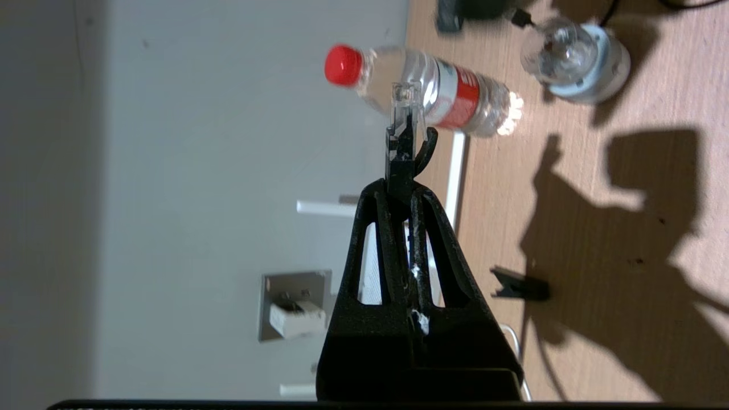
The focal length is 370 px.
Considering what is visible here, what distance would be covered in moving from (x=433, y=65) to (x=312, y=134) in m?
0.211

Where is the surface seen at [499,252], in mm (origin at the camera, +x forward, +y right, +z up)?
(461, 167, -53)

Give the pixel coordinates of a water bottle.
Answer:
(438, 94)

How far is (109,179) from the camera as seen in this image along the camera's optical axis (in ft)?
1.268

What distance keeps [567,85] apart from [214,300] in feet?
1.485

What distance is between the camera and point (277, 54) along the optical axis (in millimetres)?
467

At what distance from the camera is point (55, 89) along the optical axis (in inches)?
13.96

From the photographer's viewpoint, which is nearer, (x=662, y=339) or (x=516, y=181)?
(x=662, y=339)

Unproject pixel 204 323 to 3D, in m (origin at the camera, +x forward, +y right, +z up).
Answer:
(0.457, -0.201, -0.141)

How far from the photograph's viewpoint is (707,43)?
29.7 cm

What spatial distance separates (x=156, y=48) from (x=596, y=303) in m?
0.530

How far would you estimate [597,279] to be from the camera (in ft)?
1.192

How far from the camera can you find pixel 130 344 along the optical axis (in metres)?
0.415

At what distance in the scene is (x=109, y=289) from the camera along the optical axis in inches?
15.63

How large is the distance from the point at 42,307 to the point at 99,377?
0.325ft

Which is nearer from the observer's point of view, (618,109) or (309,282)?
(618,109)

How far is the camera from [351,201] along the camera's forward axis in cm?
55.1
